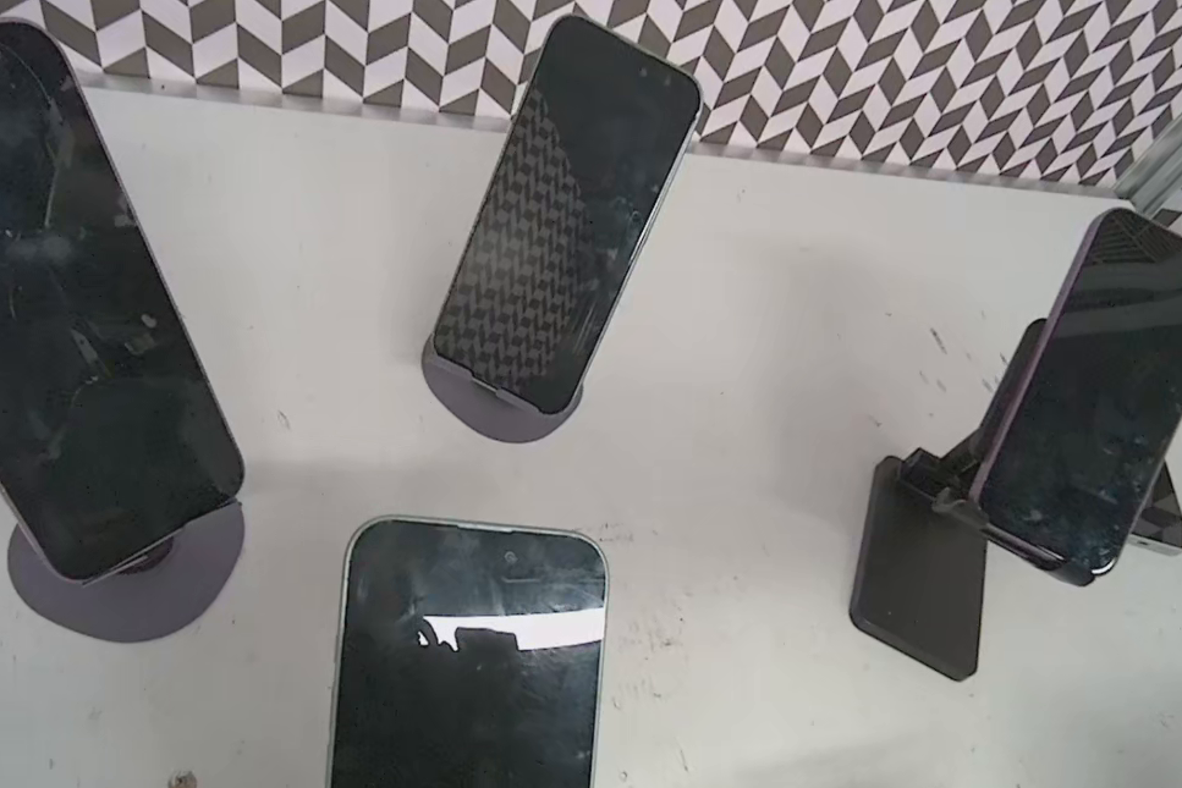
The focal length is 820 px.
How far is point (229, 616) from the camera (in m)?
0.342
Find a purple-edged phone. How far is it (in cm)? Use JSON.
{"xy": [1072, 459], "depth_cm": 37.5}
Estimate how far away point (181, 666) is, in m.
0.328
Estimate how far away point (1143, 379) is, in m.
0.368
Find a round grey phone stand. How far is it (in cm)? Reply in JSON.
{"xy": [143, 601], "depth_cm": 33.4}
